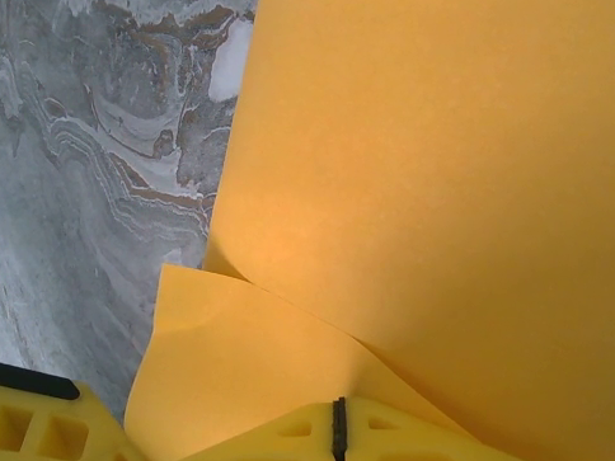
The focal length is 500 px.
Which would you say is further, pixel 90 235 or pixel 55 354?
pixel 55 354

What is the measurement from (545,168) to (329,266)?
43 millimetres

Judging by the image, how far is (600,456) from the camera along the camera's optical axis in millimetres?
66

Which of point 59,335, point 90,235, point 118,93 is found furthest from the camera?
point 59,335

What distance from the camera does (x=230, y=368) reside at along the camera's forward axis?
0.116 meters

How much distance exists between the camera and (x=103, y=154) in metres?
0.151

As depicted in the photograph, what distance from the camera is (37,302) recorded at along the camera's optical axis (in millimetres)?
198

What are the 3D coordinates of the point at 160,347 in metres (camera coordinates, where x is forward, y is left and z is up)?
(0.132, 0.038, -0.031)

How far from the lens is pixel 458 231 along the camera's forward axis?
78mm

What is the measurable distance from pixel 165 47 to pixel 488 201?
90 mm

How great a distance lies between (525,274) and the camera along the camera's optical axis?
0.071m

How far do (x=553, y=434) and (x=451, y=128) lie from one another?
0.159 ft

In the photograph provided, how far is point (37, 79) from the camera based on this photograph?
177mm

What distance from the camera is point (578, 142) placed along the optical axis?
6.4 cm

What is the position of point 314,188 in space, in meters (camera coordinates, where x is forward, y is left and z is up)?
(0.096, -0.001, 0.008)

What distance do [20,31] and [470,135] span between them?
0.579 ft

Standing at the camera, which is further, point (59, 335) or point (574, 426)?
point (59, 335)

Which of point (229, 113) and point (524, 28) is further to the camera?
point (229, 113)

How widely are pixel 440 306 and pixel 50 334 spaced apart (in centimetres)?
16.6

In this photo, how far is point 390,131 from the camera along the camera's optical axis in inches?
3.29

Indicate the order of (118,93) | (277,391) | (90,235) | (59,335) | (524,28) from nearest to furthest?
(524,28) < (277,391) < (118,93) < (90,235) < (59,335)

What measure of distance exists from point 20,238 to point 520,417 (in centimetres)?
19.7

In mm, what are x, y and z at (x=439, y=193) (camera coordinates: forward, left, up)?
(79, -21, 6)
